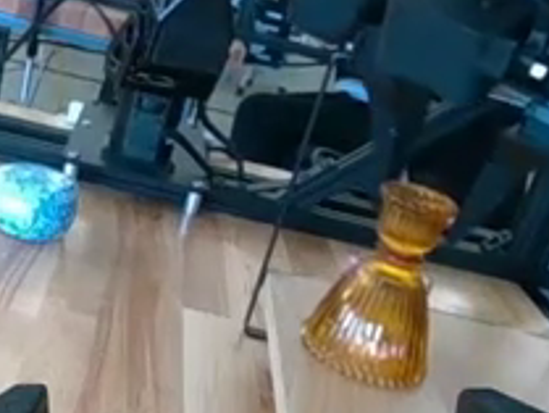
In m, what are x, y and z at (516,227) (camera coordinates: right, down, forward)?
(0.219, 0.022, 0.814)

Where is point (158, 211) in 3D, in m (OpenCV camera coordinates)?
(-0.099, 0.005, 0.714)

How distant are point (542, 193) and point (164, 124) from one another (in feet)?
1.134

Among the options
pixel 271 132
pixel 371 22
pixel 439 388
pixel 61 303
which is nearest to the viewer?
pixel 371 22

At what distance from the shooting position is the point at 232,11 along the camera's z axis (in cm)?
68.0

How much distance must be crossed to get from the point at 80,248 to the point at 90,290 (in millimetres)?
66

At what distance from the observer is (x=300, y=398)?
15.88 inches

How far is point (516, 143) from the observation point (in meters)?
0.396

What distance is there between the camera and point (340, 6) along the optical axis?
417 millimetres

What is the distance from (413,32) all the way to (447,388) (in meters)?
0.202

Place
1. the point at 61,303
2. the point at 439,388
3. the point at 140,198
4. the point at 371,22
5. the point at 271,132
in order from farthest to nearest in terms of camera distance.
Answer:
the point at 271,132, the point at 140,198, the point at 61,303, the point at 439,388, the point at 371,22

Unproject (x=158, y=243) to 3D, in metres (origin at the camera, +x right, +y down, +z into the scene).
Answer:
(-0.090, 0.029, 0.651)

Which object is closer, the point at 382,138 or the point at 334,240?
the point at 382,138

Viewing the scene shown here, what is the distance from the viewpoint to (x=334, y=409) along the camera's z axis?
403 millimetres

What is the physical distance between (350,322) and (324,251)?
283 mm

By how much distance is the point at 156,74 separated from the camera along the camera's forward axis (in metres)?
0.717

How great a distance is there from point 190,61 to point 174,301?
8.84 inches

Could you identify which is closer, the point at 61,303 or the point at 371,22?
the point at 371,22

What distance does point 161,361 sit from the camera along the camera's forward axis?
48.2cm

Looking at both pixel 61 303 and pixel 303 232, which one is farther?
pixel 303 232

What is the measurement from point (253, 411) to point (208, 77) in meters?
0.338

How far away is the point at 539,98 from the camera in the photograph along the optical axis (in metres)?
0.387

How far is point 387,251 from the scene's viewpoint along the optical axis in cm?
46.3
